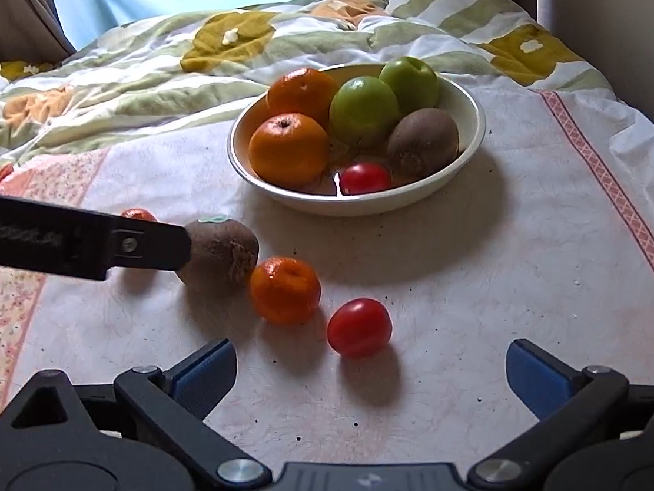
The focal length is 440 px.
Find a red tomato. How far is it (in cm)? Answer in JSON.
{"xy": [360, 326], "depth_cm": 21.8}
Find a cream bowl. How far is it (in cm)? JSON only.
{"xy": [465, 107], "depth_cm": 34.5}
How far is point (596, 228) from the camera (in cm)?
28.1
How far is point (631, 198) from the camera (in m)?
0.298
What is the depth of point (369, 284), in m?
0.266
